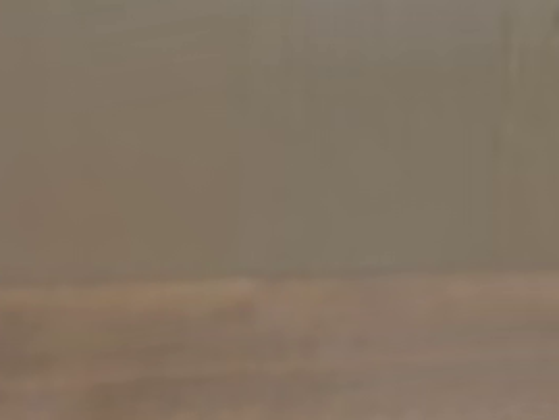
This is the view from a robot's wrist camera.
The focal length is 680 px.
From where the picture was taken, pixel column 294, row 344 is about 531 millimeters away.
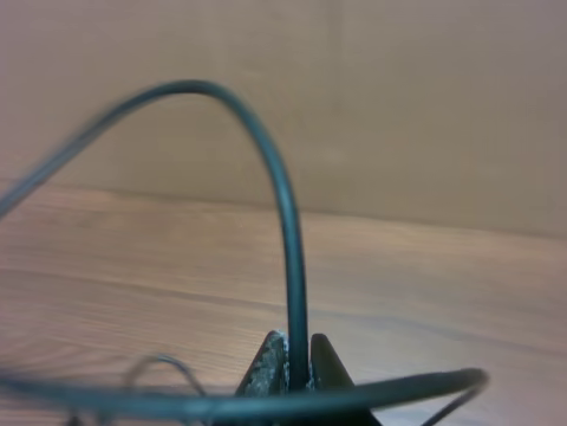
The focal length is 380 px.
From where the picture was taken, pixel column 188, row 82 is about 459 millimeters away.
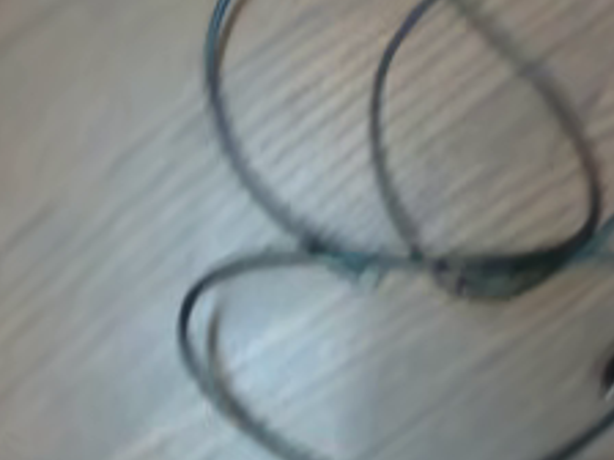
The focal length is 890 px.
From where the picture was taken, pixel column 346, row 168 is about 441 millimeters away.
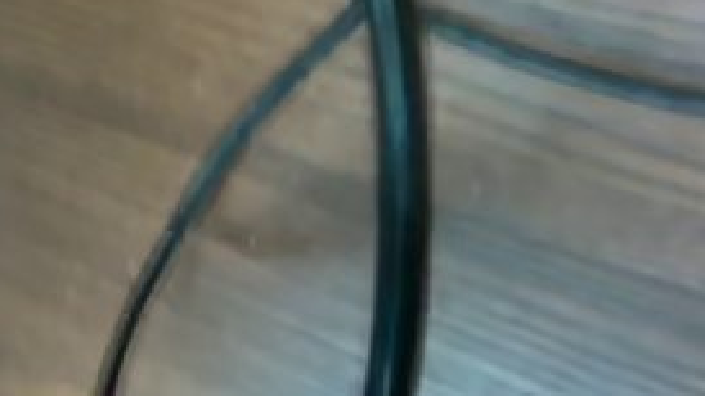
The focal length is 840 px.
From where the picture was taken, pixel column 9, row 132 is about 231 millimeters away.
